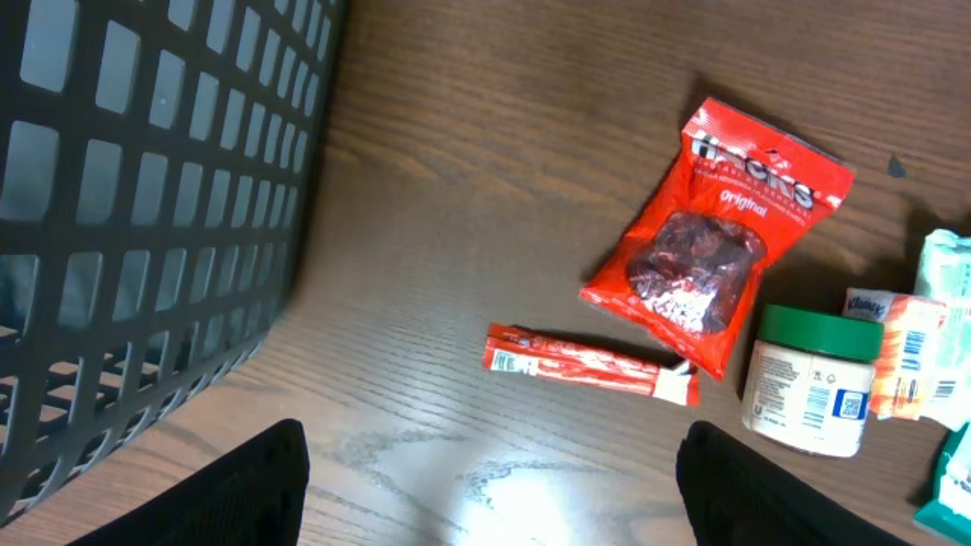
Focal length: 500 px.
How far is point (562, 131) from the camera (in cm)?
35.1
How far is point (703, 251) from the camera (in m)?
0.32
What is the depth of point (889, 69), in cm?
33.4
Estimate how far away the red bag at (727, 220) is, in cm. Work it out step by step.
Real span ~ 15.3 cm
Edges: (655, 334), (783, 133)
Span in pixels = sqrt((783 - 655)**2 + (334 - 133)**2) = 238 px
Depth = focal length * real span / span in pixels = 500 * 15.3 / 238 = 32.1 cm
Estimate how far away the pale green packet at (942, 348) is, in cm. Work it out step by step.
Real span ~ 13.3 cm
Edges: (942, 229), (942, 423)
Span in pixels = 423 - 229 = 194 px
Depth = focal length * real span / span in pixels = 500 * 13.3 / 194 = 34.3 cm
